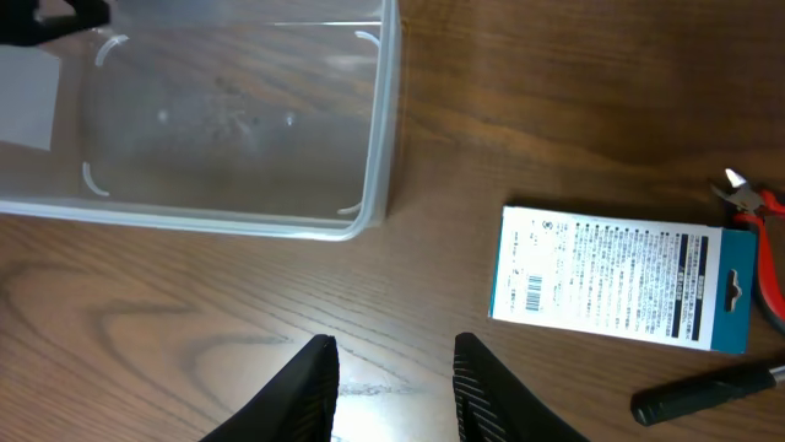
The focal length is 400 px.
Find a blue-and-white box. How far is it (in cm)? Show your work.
Pixel: (620, 281)
Opposite edges: (617, 337), (631, 220)
Size in pixels = sqrt((631 - 617)^2 + (337 - 220)^2) = 118 px
Actual size: about 7.4 cm
Distance = focal length * actual size / size in pixels = 400 * 7.4 / 118 = 25.1 cm
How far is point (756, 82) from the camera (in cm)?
26.2
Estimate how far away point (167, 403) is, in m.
0.330
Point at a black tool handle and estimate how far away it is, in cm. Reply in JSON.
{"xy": [704, 392], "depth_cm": 24.9}
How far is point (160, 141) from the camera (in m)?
0.346
